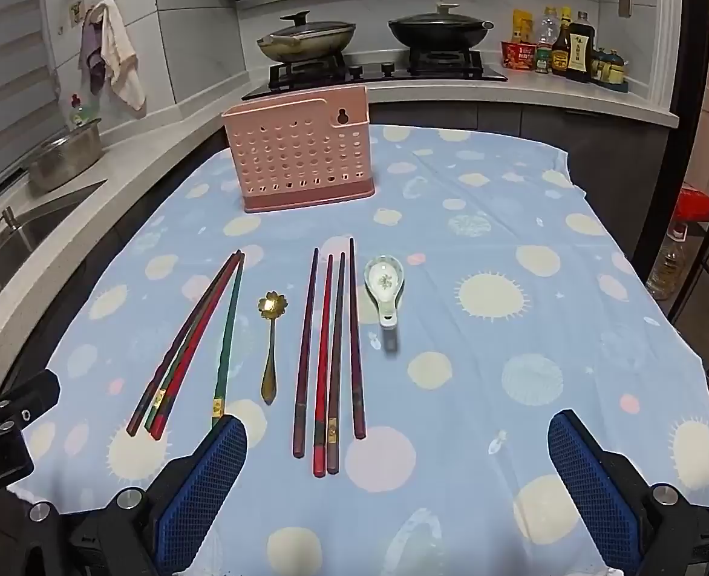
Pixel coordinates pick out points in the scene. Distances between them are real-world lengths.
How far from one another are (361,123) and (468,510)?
0.43 m

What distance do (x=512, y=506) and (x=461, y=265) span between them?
240 millimetres

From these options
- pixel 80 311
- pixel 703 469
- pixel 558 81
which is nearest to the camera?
pixel 703 469

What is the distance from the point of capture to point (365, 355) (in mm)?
294

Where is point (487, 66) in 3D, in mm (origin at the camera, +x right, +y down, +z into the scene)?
(429, -775, 1074)

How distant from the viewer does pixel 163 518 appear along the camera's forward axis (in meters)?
0.06

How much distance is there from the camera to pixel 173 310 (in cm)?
37.0

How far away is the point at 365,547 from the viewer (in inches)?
7.06

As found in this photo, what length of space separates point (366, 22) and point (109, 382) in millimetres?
1436

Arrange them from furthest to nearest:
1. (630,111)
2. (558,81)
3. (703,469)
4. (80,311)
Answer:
(558,81) > (630,111) > (80,311) > (703,469)

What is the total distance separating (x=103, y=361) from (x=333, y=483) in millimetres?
279

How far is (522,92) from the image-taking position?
79.5 cm

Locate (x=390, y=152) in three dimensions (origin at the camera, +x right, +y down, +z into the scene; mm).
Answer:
(58, -237, 621)

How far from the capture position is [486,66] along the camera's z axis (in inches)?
40.97

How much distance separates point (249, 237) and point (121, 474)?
31.0 cm

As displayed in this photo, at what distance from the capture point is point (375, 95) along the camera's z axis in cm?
85.1

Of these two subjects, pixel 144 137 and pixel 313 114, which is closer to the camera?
pixel 313 114

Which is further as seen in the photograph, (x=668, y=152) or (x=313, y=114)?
(x=668, y=152)

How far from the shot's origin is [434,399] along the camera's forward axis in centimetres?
25.4

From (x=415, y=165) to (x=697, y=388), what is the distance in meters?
0.49

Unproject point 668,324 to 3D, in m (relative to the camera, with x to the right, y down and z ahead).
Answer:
(0.305, 0.031, 0.271)

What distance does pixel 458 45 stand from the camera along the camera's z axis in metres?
0.94

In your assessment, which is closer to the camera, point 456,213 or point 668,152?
point 456,213
